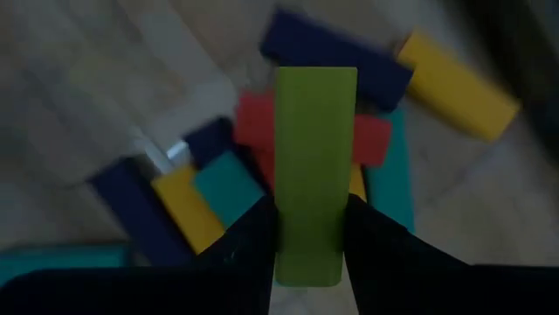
> Estimate the long yellow-green plastic brick at (314, 166)'s real width, not how big it looks in the image.
Measured across, the long yellow-green plastic brick at (314, 166) comes to 0.9 inches.
> Depth to the long yellow-green plastic brick at (314, 166), please.
The long yellow-green plastic brick at (314, 166) has a depth from the camera of 3.5 inches.
> How long is the long yellow-green plastic brick at (314, 166) in reality?
Judging from the image, the long yellow-green plastic brick at (314, 166) is about 2.8 inches long.
